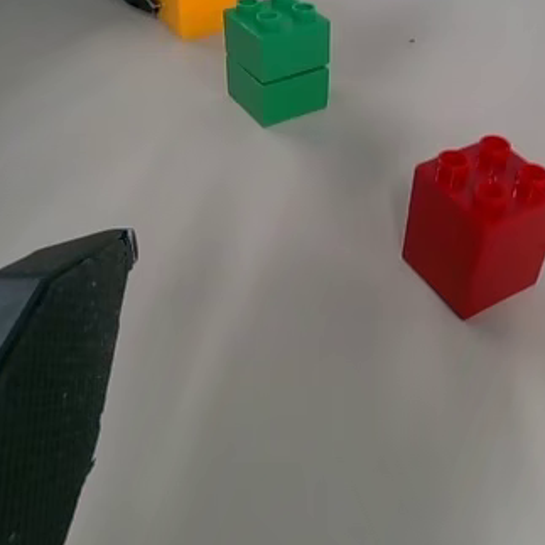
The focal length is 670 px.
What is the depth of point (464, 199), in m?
0.180
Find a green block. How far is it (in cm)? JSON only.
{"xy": [279, 36], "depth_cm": 24.6}
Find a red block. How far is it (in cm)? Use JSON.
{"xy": [485, 206], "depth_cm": 17.4}
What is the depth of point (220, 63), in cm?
30.5
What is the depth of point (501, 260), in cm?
18.5
